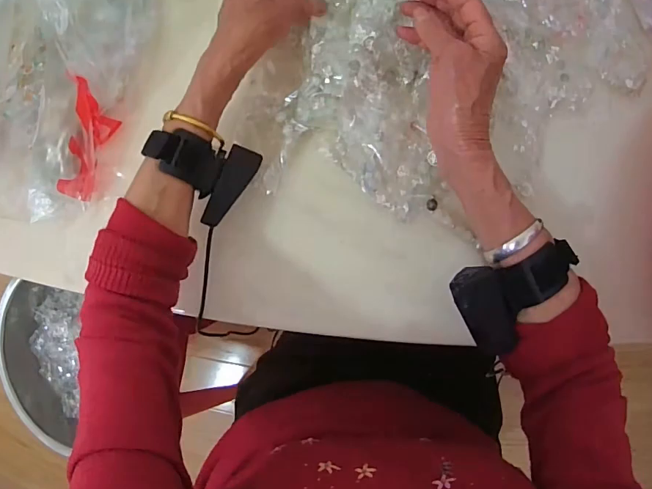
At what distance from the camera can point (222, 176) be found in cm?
34.7

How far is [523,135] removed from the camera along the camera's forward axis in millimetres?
354

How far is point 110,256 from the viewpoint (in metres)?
0.293

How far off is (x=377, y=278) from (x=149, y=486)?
0.234m

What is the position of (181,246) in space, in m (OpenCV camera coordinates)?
(-0.108, 0.002, 0.327)

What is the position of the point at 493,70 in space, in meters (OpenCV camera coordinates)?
(0.121, -0.113, 0.281)

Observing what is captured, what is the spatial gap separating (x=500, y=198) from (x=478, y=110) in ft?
0.201

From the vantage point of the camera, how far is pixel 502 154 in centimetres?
36.1

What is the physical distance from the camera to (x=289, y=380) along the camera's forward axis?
0.585m

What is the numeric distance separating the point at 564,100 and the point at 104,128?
45.1 centimetres

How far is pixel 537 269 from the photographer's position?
0.982 ft

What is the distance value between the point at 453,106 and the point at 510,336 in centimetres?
17.4

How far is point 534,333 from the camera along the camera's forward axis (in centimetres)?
31.1

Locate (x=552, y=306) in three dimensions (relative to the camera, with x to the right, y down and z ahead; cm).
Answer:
(17.1, 5.0, 30.2)

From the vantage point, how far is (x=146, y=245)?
0.299 m

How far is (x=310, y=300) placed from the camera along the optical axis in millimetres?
381

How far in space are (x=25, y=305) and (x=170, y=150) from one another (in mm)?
646
